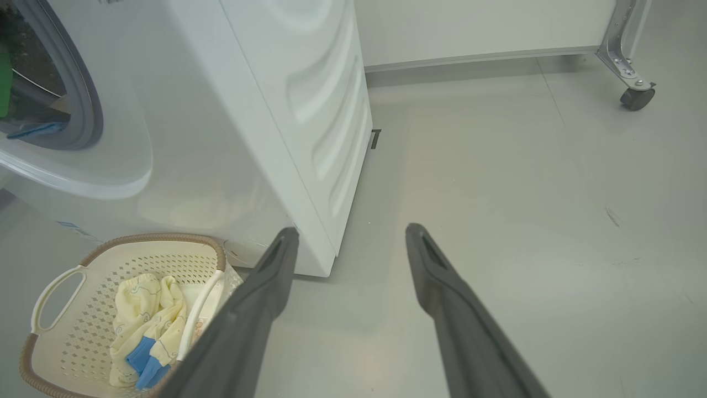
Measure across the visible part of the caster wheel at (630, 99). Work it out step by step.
Real size ≈ 6.5 cm
Endpoints: (620, 99), (650, 99)
Size in the image = 650 - 620 = 30 px
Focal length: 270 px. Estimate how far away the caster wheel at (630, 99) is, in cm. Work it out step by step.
Depth = focal length × real size / size in the image = 270 × 6.5 / 30 = 58.5 cm
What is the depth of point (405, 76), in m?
0.93
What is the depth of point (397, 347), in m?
0.40
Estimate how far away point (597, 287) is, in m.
0.40
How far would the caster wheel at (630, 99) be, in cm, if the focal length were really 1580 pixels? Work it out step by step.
Depth = focal length × real size / size in the image = 1580 × 6.5 / 30 = 342.3 cm
